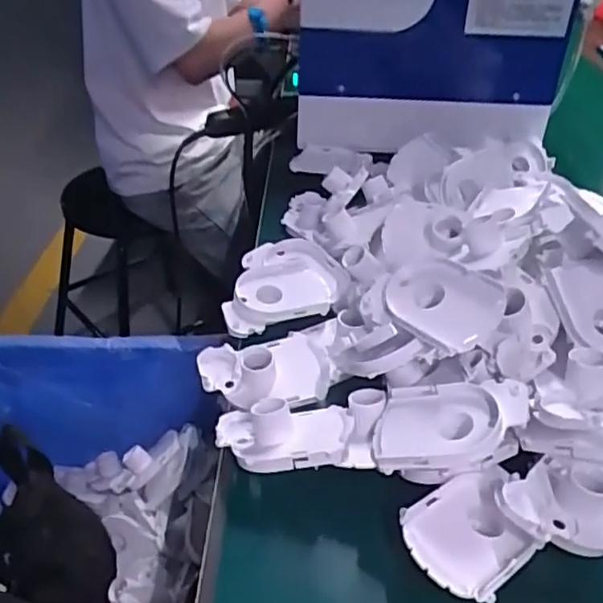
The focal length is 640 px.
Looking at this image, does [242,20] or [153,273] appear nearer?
[242,20]

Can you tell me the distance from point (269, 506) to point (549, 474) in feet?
0.62

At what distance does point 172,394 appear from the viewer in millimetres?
784

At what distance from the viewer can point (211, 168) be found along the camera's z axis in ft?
3.85

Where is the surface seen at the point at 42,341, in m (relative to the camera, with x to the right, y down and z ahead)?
(-0.307, 0.047, 0.762)

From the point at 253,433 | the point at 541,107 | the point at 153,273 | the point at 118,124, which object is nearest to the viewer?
the point at 253,433

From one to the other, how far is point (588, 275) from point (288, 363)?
0.778 ft

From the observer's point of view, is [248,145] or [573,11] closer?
[573,11]

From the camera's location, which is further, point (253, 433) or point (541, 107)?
point (541, 107)

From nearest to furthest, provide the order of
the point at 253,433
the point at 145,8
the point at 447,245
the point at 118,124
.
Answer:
the point at 253,433, the point at 447,245, the point at 145,8, the point at 118,124

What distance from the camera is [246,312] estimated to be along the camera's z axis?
0.56 m

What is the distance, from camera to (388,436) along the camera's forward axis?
1.438 ft

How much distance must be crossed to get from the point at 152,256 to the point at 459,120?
81.7 centimetres

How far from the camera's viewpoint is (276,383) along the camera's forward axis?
520mm

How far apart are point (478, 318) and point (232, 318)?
212 millimetres

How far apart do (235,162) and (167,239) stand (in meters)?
0.20

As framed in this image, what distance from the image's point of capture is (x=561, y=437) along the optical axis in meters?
0.42

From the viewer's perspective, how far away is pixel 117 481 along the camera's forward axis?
80.3 cm

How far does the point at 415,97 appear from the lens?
76.8cm

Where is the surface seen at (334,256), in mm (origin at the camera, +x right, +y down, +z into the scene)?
(31, -43, 619)

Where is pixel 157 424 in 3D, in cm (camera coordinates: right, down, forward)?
(-18.1, 15.5, 80.9)

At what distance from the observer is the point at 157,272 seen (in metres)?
1.46

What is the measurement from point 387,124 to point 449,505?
55.5 centimetres
